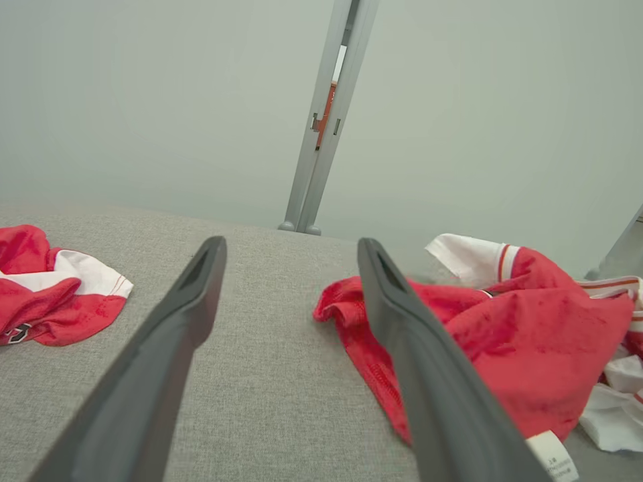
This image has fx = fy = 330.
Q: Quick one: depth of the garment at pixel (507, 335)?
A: The distance between the lens and the garment at pixel (507, 335) is 287 mm.
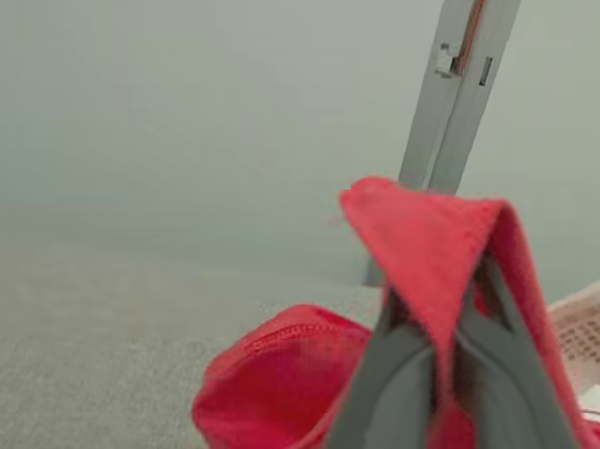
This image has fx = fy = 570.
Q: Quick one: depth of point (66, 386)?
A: The distance between the lens and point (66, 386) is 310 mm.
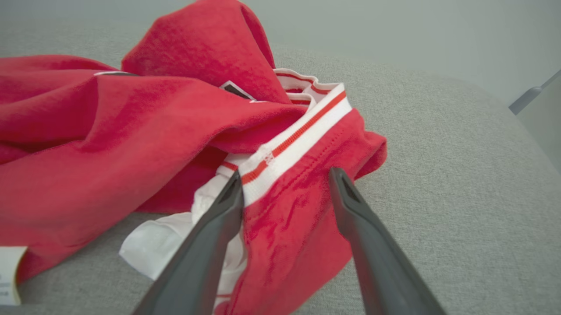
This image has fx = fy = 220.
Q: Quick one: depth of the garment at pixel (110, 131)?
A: The distance between the lens and the garment at pixel (110, 131) is 126 mm.
